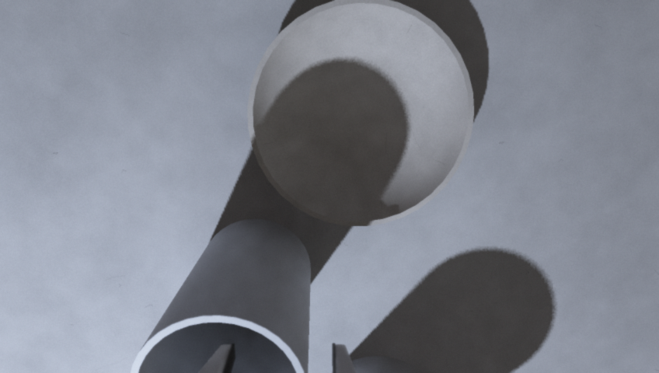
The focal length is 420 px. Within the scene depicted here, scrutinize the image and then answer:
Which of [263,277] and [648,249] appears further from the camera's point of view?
[648,249]

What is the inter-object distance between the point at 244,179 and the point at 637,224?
0.869 feet

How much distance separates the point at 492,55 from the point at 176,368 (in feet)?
0.810

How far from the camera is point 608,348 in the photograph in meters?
0.306

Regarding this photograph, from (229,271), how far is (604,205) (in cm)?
24.5

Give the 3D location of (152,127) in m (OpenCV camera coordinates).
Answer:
(-0.108, -0.036, 0.255)

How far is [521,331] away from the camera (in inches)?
11.82

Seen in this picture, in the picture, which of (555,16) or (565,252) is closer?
(555,16)

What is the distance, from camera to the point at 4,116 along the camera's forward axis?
0.823 ft

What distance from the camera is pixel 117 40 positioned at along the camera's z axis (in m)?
0.242

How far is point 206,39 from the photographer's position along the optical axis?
0.243m

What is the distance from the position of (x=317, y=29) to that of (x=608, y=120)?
0.626ft

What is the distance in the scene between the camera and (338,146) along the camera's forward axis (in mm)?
258

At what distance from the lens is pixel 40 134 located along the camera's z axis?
254mm

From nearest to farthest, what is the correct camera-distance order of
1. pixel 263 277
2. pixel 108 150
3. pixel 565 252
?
pixel 263 277
pixel 108 150
pixel 565 252

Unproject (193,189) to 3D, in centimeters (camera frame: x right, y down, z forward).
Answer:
(-8.7, 0.2, 26.6)

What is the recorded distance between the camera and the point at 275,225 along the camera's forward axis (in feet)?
0.879

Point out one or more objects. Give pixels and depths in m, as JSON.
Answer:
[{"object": "mug", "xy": [242, 292], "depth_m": 0.181}]
